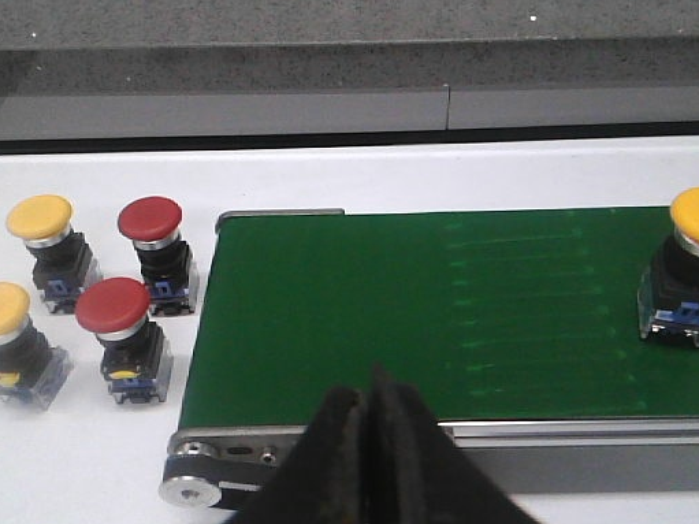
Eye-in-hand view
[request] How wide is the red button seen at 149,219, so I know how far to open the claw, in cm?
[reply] I'd say 3.7 cm.
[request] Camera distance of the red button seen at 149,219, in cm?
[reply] Close to 40.8 cm.
